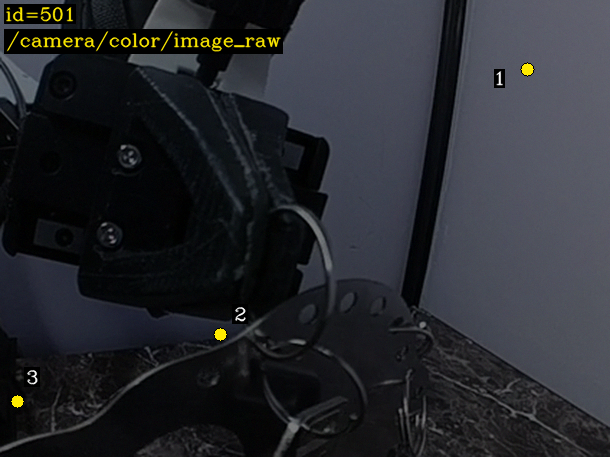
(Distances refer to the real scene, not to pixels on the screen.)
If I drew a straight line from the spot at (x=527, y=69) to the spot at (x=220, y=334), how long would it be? 25.7in
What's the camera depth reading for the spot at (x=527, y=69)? 28.3in
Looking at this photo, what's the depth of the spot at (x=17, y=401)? 19.5in
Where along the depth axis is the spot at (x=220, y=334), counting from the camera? 29.9in
